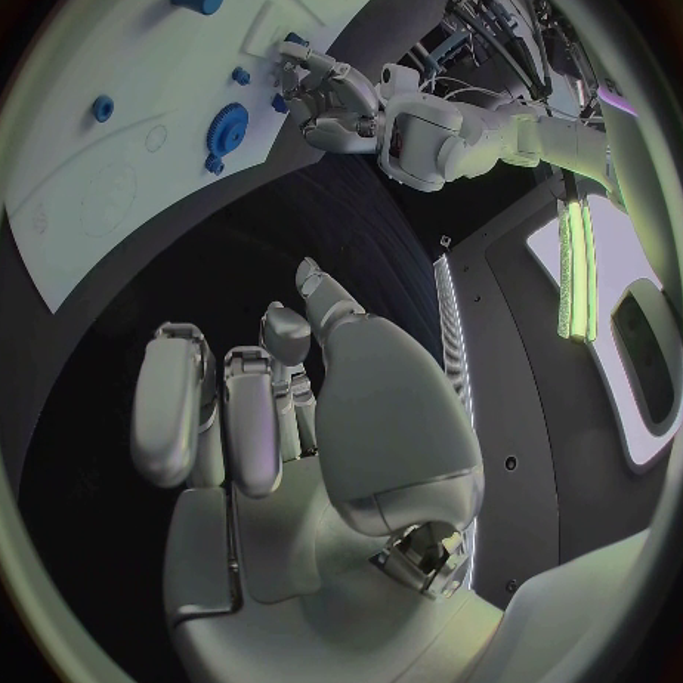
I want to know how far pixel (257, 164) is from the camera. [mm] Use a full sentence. Pixel (257, 164) appears at a camera distance of 332 millimetres.
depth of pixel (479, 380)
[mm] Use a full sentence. Pixel (479, 380) has a depth from the camera of 1419 millimetres.
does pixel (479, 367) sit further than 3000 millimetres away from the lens No.
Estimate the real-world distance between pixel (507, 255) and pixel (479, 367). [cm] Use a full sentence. From pixel (507, 255) to pixel (479, 367) it is 123.5 centimetres.
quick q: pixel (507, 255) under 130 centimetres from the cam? No.
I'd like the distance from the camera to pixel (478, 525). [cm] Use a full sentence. Pixel (478, 525) has a depth from the camera of 86.2 centimetres.
